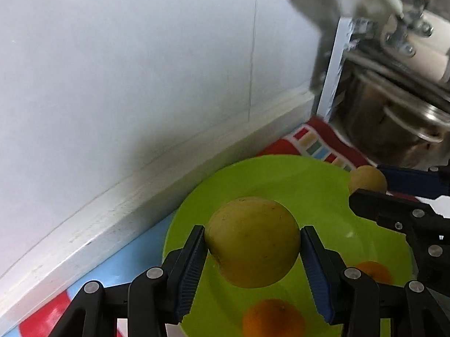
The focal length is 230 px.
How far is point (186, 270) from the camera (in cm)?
7.5
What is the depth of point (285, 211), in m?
0.10
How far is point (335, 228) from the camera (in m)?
0.20
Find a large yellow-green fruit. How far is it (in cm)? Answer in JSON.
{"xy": [252, 241], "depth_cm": 8.9}
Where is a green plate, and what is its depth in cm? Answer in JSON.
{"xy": [197, 217], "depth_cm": 18.6}
